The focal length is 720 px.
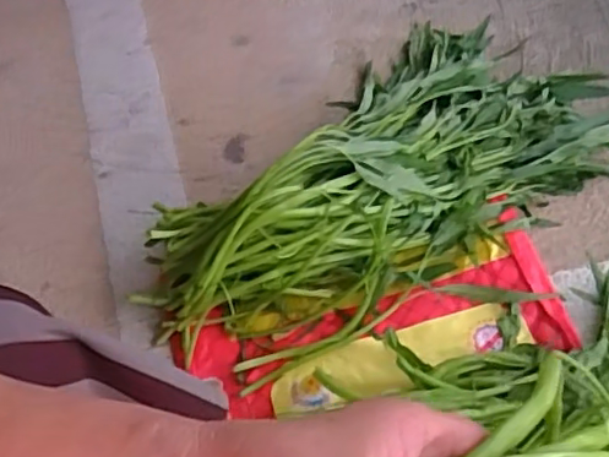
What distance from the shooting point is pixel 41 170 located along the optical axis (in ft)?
3.16

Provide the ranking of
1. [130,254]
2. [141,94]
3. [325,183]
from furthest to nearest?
[141,94] → [130,254] → [325,183]

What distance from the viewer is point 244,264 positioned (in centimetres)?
78.2

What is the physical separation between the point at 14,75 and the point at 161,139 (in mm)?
248

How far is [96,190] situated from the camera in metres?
0.94

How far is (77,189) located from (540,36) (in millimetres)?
675

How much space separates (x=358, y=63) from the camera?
1.01m

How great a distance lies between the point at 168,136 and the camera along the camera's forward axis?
0.97 meters

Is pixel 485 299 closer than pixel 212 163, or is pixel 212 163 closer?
pixel 485 299

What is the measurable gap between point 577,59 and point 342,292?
0.48 metres

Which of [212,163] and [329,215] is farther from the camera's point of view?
[212,163]

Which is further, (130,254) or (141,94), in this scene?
(141,94)

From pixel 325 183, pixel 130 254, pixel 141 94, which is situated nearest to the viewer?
pixel 325 183

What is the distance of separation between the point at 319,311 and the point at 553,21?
55.7cm

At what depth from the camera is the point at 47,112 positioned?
0.99 m

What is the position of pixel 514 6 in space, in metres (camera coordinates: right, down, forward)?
(0.308, -0.326, 1.048)

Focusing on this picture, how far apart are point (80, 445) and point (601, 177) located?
788 mm

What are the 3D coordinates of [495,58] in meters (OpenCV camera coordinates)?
(0.268, -0.238, 1.002)

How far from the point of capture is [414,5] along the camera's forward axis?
1057 mm

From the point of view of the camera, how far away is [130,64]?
102.0cm

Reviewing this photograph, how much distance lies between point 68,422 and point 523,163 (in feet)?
2.40

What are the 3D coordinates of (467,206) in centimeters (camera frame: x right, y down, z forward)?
(19.1, -2.6, 84.7)

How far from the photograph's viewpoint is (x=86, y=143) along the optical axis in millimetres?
967
